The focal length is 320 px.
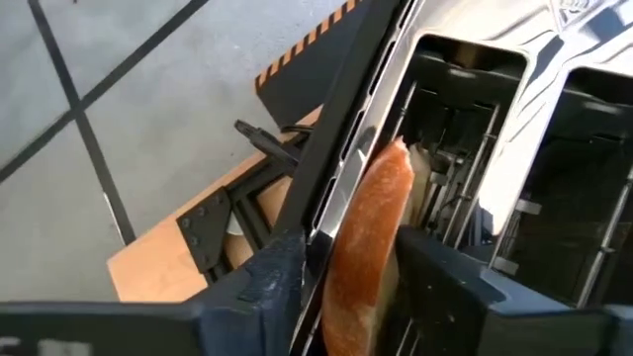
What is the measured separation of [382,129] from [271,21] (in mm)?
1219

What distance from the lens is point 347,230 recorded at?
3.82 inches

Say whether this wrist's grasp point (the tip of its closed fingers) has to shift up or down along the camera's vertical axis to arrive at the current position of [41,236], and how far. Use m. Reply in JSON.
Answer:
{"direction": "down", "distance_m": 0.230}

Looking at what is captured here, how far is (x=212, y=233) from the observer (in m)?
0.295

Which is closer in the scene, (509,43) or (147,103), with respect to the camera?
(509,43)

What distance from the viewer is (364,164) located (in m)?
0.104

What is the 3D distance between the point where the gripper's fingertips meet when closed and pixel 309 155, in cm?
3.2

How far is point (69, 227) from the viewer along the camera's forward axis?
4.495 ft

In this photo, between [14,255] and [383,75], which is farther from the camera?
[14,255]

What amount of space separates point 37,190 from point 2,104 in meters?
0.562

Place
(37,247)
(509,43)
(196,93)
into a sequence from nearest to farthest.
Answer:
(509,43) < (196,93) < (37,247)

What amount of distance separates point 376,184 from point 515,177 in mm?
39

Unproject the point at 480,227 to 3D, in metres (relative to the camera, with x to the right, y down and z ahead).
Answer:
(0.046, 0.013, 0.091)

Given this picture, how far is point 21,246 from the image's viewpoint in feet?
4.733

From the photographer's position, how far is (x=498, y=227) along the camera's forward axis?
0.089 m

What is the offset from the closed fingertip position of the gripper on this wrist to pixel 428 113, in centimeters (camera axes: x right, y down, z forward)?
(3.0, -4.4, 0.8)

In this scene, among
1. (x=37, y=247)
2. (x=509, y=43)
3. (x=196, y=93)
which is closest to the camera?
(x=509, y=43)

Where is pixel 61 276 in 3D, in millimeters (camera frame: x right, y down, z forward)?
(-1100, 407, 1350)

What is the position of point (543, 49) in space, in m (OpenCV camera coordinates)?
(0.065, -0.038, 0.092)

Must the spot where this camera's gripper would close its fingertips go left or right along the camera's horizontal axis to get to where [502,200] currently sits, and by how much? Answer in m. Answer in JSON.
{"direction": "right", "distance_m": 0.042}

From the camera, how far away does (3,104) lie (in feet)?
5.325

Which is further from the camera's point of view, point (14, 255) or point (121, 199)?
point (14, 255)

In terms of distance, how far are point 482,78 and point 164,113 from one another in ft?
4.517

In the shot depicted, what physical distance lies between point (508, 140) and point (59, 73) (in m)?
1.967

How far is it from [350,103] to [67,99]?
1.819 metres

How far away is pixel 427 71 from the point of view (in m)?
0.109

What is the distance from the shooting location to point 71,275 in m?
1.333
